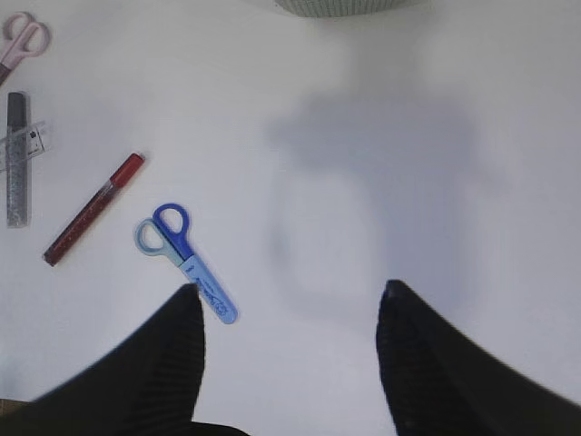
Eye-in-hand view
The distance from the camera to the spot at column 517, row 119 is 36.7 cm.
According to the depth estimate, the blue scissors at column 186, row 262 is 39.6 cm from the camera.
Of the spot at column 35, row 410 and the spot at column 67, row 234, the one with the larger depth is the spot at column 67, row 234.
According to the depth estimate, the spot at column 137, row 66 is 42.6 cm from the camera.
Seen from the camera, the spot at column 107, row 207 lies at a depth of 42.0 cm.
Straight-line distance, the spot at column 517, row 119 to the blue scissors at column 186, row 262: 30.5 cm.
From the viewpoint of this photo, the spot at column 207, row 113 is 41.2 cm away.
